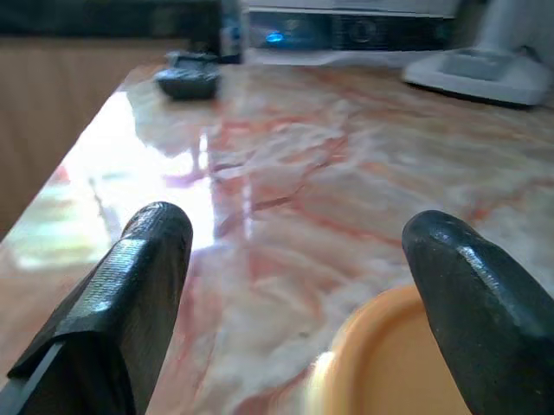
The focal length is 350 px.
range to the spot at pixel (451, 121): 51.3cm
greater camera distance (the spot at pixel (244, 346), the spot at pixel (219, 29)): the spot at pixel (219, 29)
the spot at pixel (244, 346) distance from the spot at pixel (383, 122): 39.4cm
